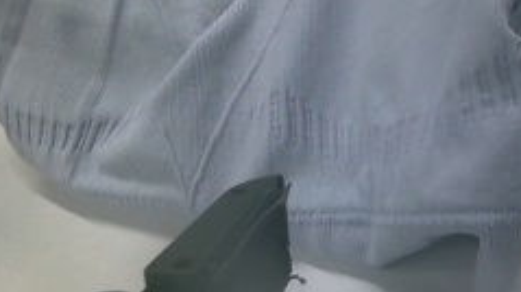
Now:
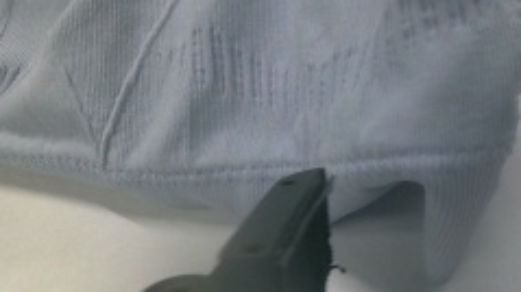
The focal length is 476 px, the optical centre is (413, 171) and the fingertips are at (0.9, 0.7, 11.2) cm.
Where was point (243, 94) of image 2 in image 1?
[312, 147]
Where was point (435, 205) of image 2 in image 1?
[488, 254]
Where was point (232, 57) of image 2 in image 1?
[303, 115]
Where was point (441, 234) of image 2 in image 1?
[491, 277]
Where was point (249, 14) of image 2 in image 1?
[318, 77]
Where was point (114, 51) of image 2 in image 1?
[204, 110]
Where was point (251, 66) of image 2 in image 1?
[320, 123]
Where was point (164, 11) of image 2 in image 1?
[246, 75]
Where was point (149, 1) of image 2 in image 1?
[233, 66]
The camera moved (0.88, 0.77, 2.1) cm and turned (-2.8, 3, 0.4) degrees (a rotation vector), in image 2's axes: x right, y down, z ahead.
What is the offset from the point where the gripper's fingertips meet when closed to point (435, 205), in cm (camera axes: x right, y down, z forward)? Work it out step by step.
In image 1: (488, 254)
Lens distortion: small
Corrected for the turn = (488, 254) rotated by (2.8, -3, -0.4) degrees = (463, 229)
Shift in x = 463 - 435 = 28 px
Pixels from centre = 463 - 413 = 50 px
Depth = (focal length * move right - pixels from centre * move ahead) / shift = (476 * 0.88 - 50 * 2.1) / 28 = (418.88 - 105) / 28 = 313.88 / 28 = 11.2 cm
Right of the camera = (x - centre x) * depth / focal length = (435 - 413) * 11.2 / 476 = 0.5 cm
Down from the camera = (y - centre y) * depth / focal length = (205 - 171) * 11.2 / 476 = 0.8 cm
Offset = (right, down, depth) - fingertips = (0.5, 0.8, 11.2) - (0.9, 0.7, 11.2) = (-0.4, 0.1, 0.0) cm
Between the fingers? yes
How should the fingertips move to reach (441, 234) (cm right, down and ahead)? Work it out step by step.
In image 1: (491, 277)
Lens distortion: small
Corrected for the turn = (491, 277) rotated by (2.8, -3, -0.4) degrees = (466, 252)
Shift in x = 466 - 441 = 25 px
Pixels from centre = 466 - 413 = 53 px
Depth = (focal length * move right - pixels from centre * move ahead) / shift = (476 * 0.88 - 53 * 2.1) / 25 = (418.88 - 111.3) / 25 = 307.58 / 25 = 12.3 cm
Right of the camera = (x - centre x) * depth / focal length = (441 - 413) * 12.3 / 476 = 0.7 cm
Down from the camera = (y - centre y) * depth / focal length = (234 - 171) * 12.3 / 476 = 1.6 cm
Offset = (right, down, depth) - fingertips = (0.7, 1.6, 12.3) - (0.9, 0.7, 11.2) = (-0.2, 0.9, 1.1) cm
Between the fingers? maybe
